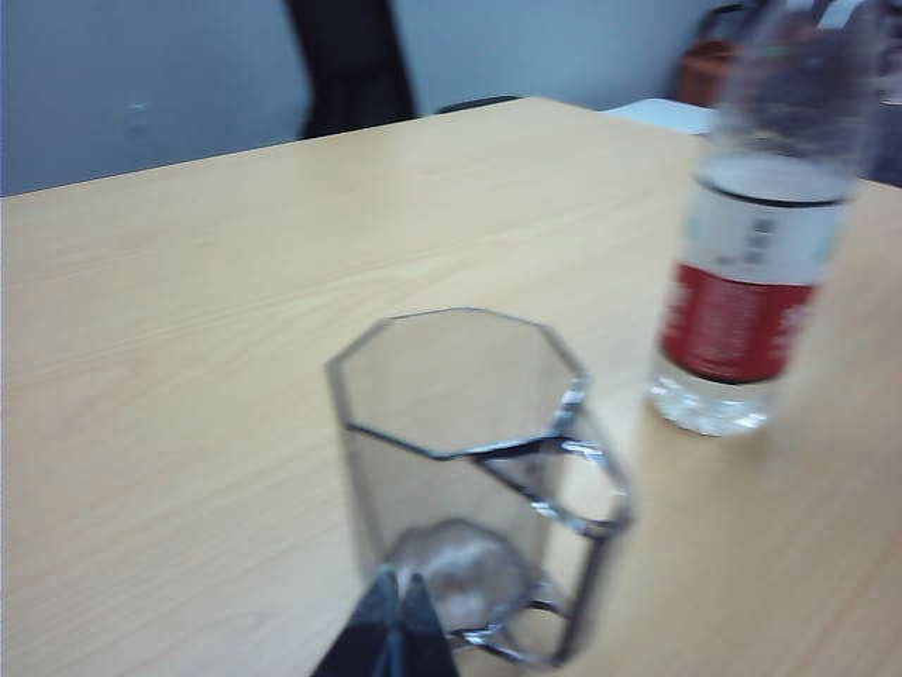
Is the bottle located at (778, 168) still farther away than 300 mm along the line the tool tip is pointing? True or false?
False.
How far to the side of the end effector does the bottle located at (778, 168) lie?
Compared with the fingertips, the bottle located at (778, 168) sits off to the side by 13 cm right.
